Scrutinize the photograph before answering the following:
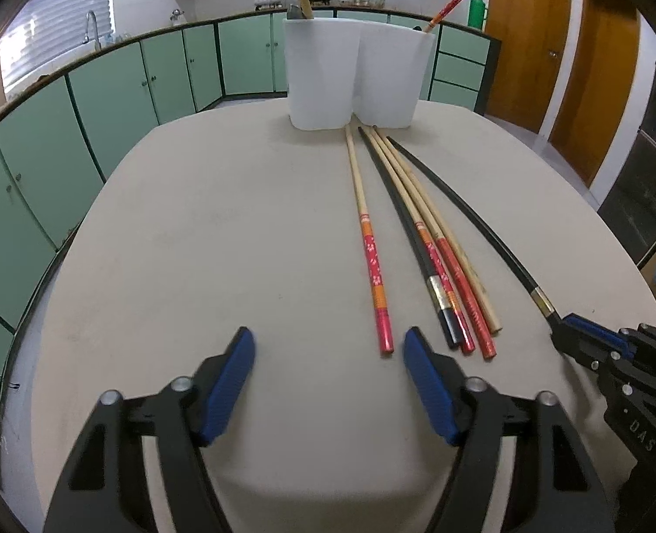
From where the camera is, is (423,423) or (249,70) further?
(249,70)

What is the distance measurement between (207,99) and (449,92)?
1.866 meters

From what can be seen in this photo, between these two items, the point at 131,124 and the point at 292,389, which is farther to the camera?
the point at 131,124

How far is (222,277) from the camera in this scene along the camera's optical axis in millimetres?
143

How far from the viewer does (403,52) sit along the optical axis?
0.192 m

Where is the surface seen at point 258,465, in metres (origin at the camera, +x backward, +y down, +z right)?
(-0.086, 0.082, -0.029)

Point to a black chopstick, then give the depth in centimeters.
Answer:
(472, 220), 17.7 centimeters

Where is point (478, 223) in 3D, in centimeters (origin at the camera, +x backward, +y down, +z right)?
(-17.3, -3.2, 11.0)

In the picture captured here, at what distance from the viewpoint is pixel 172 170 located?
0.219 meters

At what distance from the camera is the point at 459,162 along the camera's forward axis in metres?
0.233

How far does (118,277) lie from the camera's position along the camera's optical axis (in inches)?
5.56

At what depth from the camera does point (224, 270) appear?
5.77 inches

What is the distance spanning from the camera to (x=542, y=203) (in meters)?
0.204

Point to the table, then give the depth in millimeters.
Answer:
[241, 242], 160 millimeters

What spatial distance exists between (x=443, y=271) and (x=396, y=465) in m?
0.105

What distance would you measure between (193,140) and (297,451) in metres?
0.313

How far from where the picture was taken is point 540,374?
0.105 metres

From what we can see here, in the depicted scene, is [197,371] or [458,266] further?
[458,266]

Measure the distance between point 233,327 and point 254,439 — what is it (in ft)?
0.183

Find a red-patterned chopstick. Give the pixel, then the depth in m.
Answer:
(370, 250), 0.153 m
